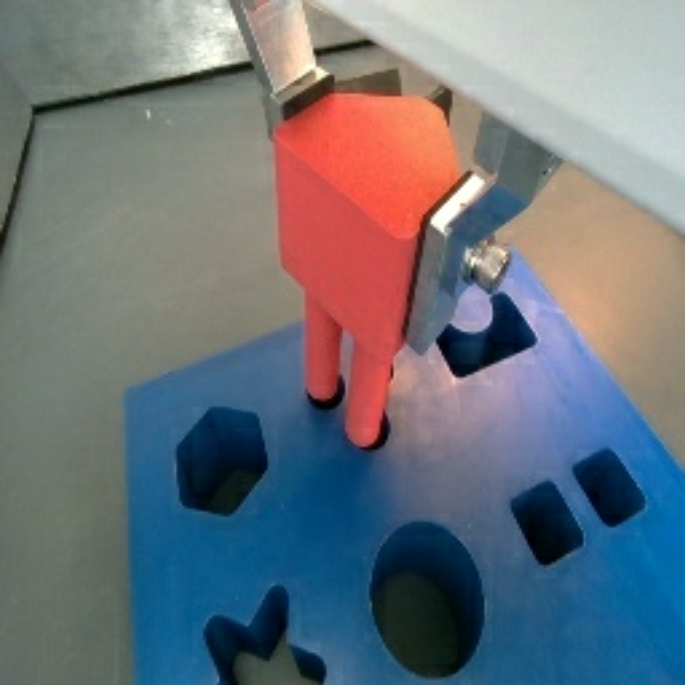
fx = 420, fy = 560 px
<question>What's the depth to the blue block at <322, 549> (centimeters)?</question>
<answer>16.9</answer>
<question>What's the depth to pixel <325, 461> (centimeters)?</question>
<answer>18.8</answer>
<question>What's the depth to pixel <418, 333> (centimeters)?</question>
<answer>12.8</answer>
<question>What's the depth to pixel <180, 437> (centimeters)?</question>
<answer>19.6</answer>
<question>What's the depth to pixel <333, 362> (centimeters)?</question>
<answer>18.4</answer>
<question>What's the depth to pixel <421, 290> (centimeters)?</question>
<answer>11.8</answer>
